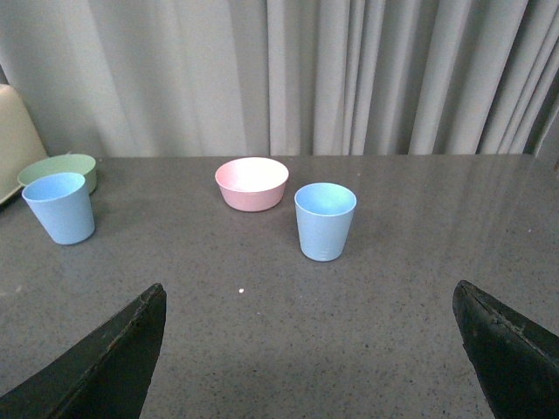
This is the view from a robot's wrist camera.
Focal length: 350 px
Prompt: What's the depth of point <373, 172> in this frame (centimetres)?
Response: ~67.7 centimetres

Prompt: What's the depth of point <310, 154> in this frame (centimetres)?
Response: ~76.4 centimetres

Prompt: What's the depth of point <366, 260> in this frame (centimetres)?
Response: ~46.1 centimetres

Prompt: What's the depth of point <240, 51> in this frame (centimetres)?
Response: ~61.8 centimetres

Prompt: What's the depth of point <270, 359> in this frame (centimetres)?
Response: ~33.9 centimetres

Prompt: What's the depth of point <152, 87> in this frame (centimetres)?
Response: ~67.9 centimetres

